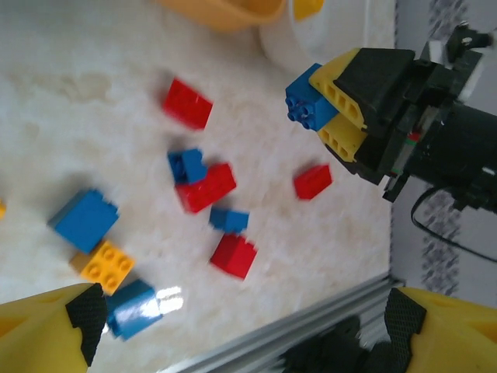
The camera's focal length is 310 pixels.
Does the red lego at x=185, y=104 have a width larger than 100 millimeters?
no
Tell me the distance from the viewpoint to the red lego at x=185, y=104. Measure in millimetres. Leave out the unit.
298
The blue lego at x=309, y=108 — depth in millimetres? Leave out the unit.
236
